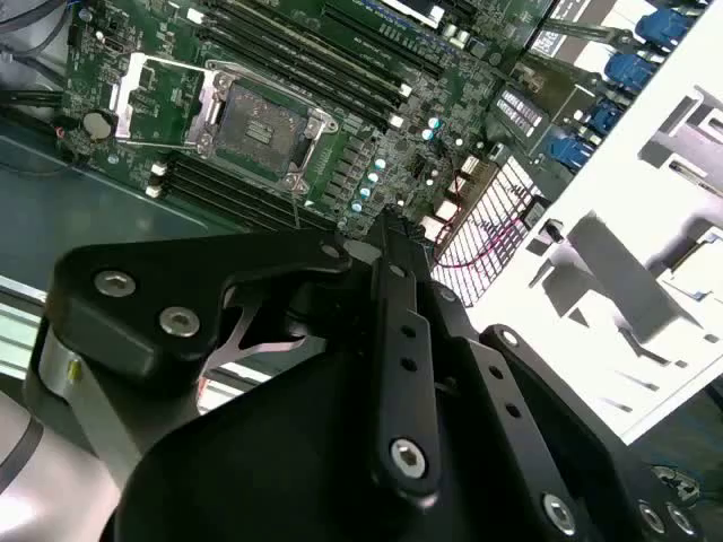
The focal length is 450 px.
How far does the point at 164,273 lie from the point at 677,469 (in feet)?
7.936

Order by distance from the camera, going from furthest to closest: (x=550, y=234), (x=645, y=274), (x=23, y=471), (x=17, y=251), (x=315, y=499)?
1. (x=23, y=471)
2. (x=645, y=274)
3. (x=17, y=251)
4. (x=550, y=234)
5. (x=315, y=499)

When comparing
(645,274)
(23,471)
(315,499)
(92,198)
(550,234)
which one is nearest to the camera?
(315,499)

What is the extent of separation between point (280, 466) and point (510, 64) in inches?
12.55

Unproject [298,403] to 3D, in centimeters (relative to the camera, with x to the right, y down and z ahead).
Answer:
(-1.0, 2.2, 7.3)

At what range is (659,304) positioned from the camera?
0.281 meters

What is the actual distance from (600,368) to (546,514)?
0.483m

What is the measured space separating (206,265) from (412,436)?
5.1cm

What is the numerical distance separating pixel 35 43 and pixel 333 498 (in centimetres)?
40.7

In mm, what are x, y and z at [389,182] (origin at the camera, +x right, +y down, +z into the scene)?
(24, -69, 357)

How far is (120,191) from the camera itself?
359 mm

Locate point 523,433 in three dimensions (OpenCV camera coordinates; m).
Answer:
(0.029, 0.029, 0.078)

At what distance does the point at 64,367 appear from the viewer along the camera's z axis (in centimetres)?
7.4

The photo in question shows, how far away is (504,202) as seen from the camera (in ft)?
0.927

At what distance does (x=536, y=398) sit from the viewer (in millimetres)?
103

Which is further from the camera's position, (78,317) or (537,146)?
(537,146)

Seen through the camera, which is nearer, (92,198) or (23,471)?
(92,198)

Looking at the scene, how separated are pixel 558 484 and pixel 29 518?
0.458 metres

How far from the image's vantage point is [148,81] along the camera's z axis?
12.78 inches

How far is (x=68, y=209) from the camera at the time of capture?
316 mm

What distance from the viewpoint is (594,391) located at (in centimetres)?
49.8

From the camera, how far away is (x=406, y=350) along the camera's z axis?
8.6 centimetres

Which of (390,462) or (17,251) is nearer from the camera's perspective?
(390,462)
